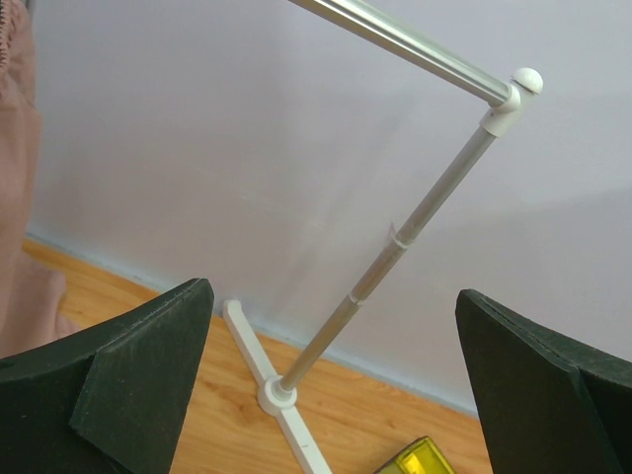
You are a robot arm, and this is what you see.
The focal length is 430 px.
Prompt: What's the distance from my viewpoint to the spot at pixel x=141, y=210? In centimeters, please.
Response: 66.9 cm

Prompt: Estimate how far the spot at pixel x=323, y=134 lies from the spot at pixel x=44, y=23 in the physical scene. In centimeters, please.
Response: 36.5 cm

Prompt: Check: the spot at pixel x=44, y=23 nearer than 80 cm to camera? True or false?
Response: true

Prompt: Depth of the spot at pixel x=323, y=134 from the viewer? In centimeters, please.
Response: 59.3 cm

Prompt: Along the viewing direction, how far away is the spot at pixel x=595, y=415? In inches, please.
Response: 2.6 in

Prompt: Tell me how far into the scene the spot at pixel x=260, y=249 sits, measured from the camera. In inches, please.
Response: 27.7 in

